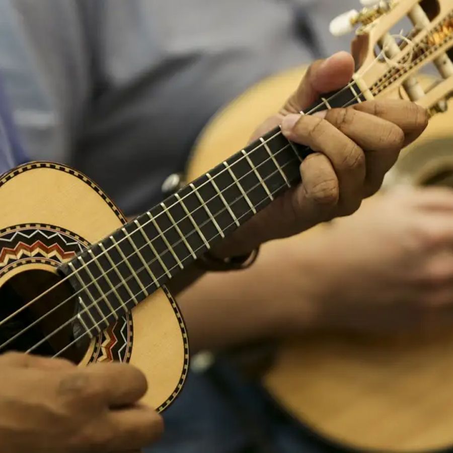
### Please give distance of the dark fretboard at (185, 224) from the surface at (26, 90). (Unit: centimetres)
25 centimetres

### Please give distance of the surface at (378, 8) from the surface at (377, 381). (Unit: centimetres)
36 centimetres

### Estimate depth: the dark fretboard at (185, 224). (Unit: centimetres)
63 centimetres

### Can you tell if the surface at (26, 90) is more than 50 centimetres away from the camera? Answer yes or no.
yes

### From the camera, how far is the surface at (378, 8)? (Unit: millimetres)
656 millimetres

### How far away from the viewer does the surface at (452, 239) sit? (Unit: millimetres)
903 millimetres

